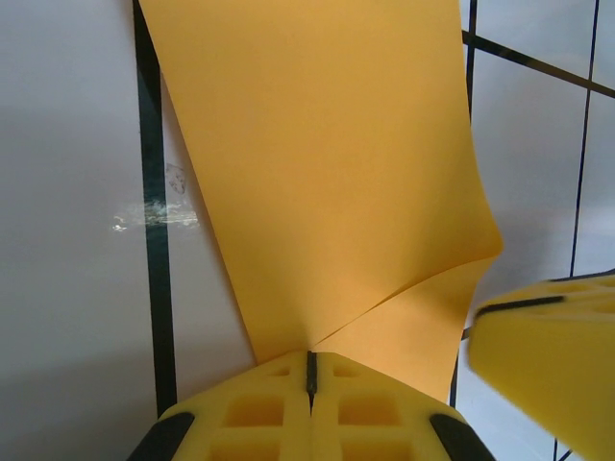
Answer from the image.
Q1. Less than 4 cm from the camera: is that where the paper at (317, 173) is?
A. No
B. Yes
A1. A

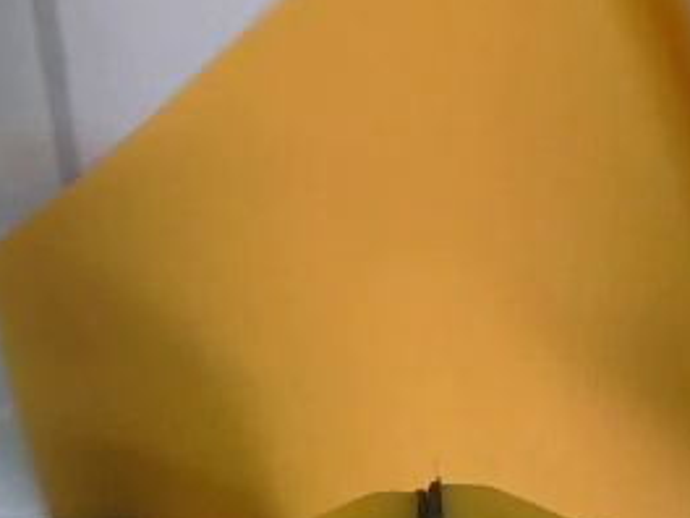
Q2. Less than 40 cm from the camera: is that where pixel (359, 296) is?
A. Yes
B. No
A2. A

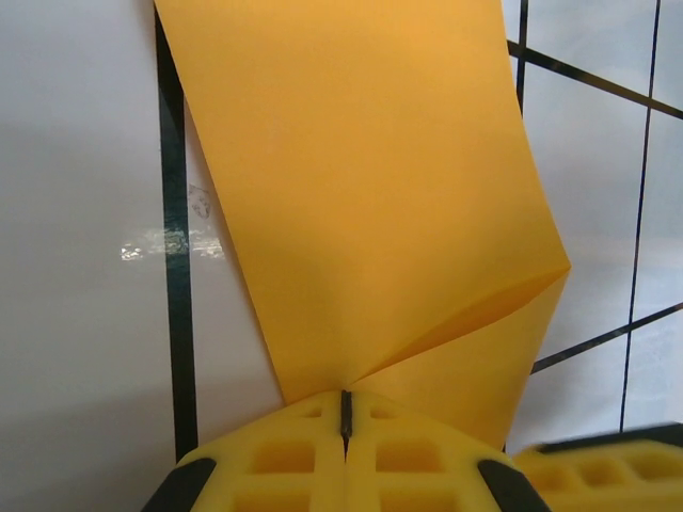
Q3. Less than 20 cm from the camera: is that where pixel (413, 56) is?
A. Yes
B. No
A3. A

